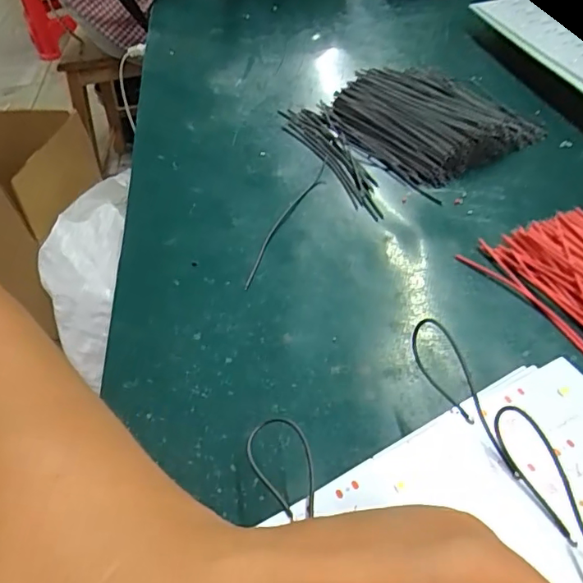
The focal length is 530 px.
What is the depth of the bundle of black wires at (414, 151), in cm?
36.2
